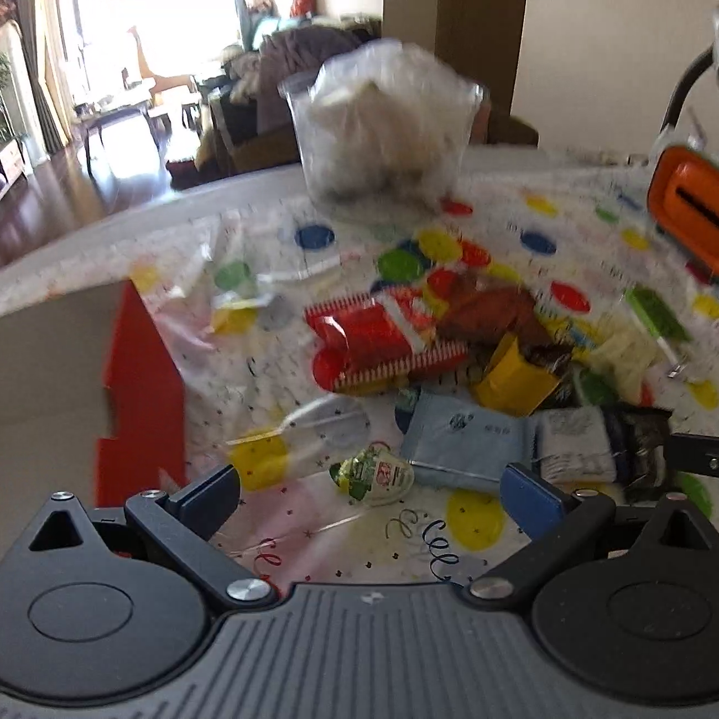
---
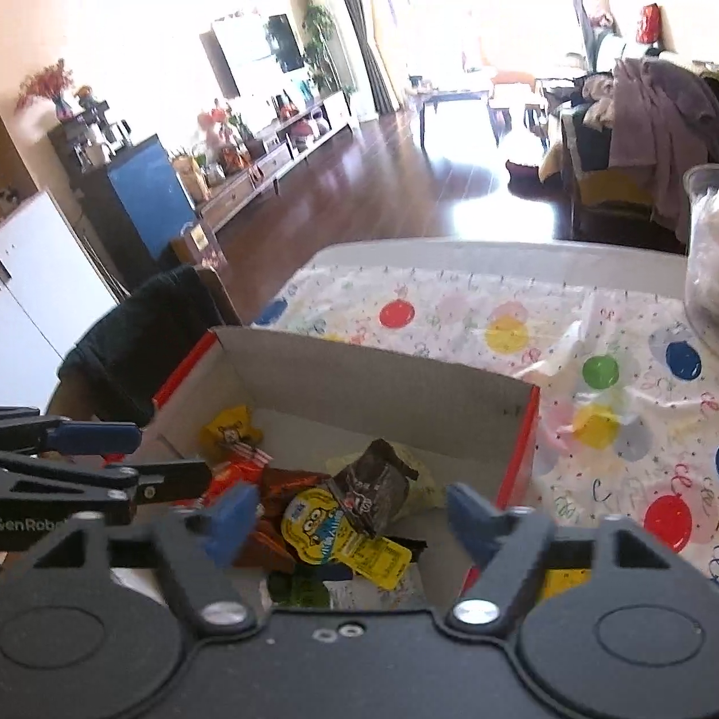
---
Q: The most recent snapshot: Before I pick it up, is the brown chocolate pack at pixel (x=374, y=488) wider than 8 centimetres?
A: no
